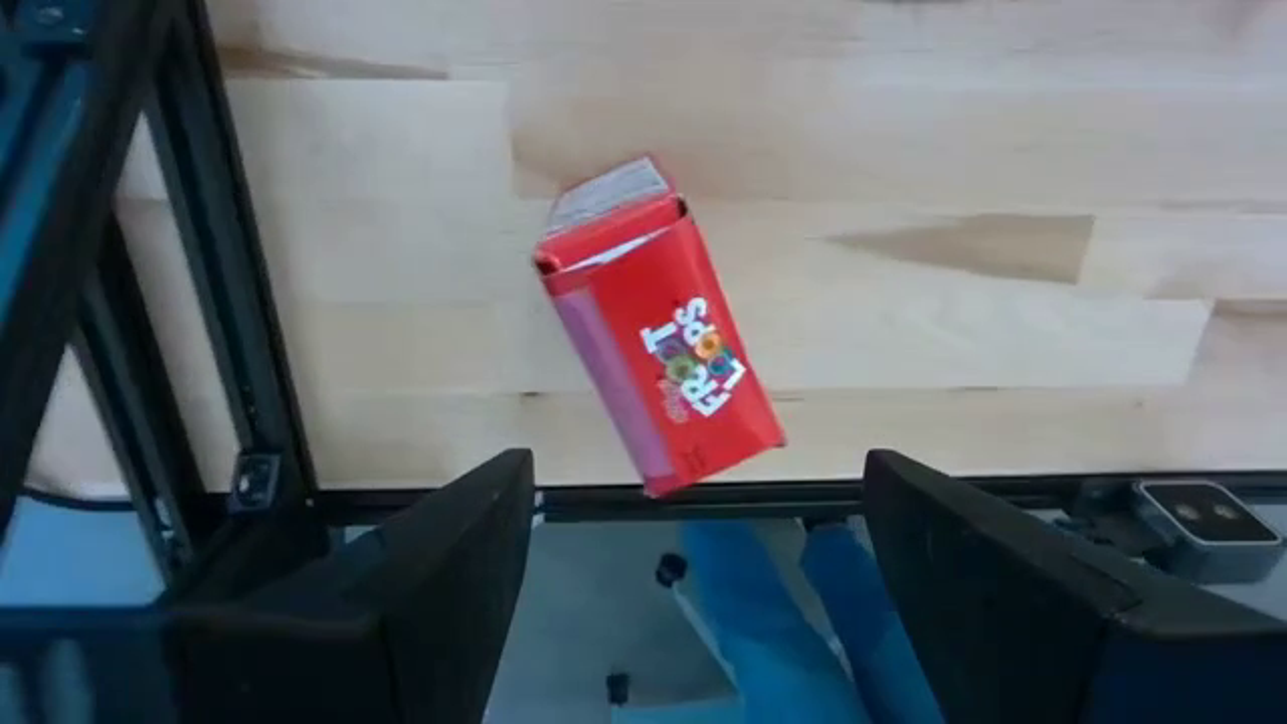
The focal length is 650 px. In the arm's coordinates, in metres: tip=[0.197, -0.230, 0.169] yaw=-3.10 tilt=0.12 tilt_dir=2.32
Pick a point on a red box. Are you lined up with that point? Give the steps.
Red box: pixel (624, 262)
Spot straight below the gripper: (672, 351)
Offset right in the picture ≈ -0.011 m
Offset up in the picture ≈ 0.022 m
Picture right, in the arm's axes = (cos(yaw), sin(yaw)) = (cos(-3.10), sin(-3.10)) = (-0.999, -0.042)
Picture up, in the arm's axes = (-sin(yaw), cos(yaw)) = (0.042, -0.999)
Move = offset right × picture right + offset up × picture up = -0.011 × (-0.999, -0.042) + 0.022 × (0.042, -0.999) = (0.012, -0.022) m
New position = tip + move = (0.197, -0.230) + (0.012, -0.022) = (0.209, -0.252) m
Length of the move = √(0.012² + (-0.022)²) = 0.025 m
Lined up (within 0.02 m)? 0.025 ≥ 0.02, so no
